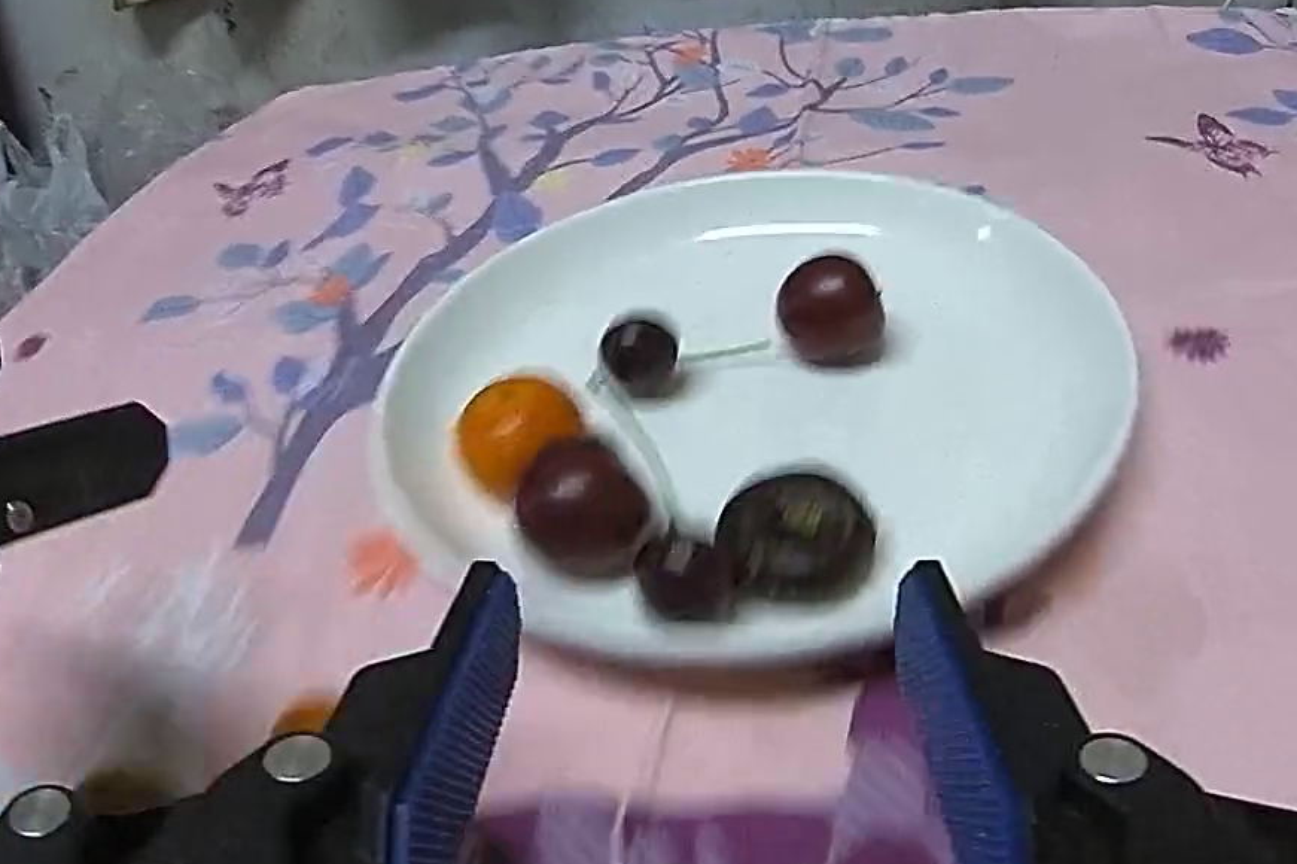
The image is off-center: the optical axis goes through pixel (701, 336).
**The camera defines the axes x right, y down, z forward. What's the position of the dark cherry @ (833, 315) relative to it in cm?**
[4.2, -1.3, 31.5]

